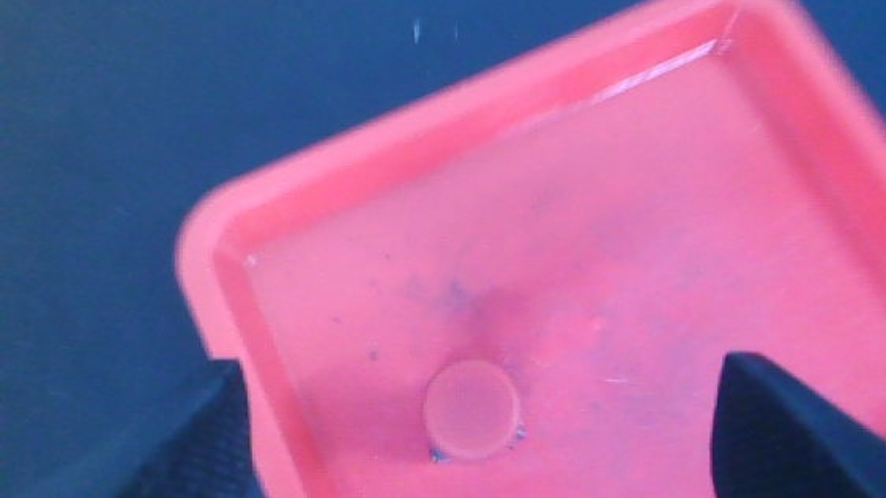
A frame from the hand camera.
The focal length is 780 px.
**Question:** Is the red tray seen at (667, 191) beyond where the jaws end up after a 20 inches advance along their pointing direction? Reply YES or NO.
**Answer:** NO

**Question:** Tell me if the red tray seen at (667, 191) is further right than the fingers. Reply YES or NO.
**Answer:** YES

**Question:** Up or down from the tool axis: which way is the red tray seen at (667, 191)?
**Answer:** down

